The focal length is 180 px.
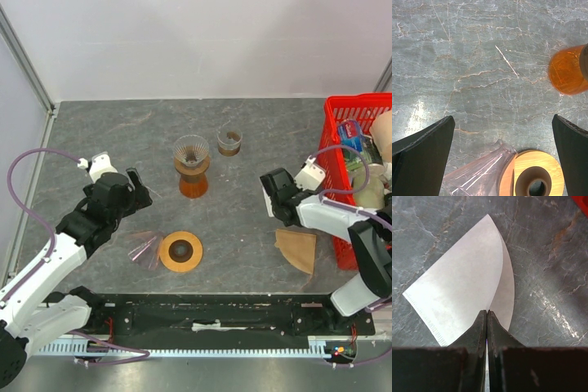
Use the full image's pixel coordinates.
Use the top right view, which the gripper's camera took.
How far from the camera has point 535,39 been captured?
1.057ft

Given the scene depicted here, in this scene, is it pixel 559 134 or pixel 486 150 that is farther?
pixel 486 150

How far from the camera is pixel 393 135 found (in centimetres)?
26.4

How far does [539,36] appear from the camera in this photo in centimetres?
32.4

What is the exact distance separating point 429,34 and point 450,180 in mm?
227

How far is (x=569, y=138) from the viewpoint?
10.7cm

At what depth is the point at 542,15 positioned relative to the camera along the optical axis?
328mm

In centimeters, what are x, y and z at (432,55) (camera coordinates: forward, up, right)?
(28.2, 6.6, -8.8)

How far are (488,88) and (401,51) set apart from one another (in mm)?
143

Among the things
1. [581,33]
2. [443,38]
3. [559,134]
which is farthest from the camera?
[581,33]

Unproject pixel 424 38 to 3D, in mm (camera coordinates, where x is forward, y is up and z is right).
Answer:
(280, 91, -100)

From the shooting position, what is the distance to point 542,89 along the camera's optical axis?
0.319 metres

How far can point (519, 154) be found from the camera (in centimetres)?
29.7

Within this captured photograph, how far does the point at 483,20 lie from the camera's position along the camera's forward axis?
0.991 feet

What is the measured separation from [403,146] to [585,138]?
92 millimetres

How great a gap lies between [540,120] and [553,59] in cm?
11.6
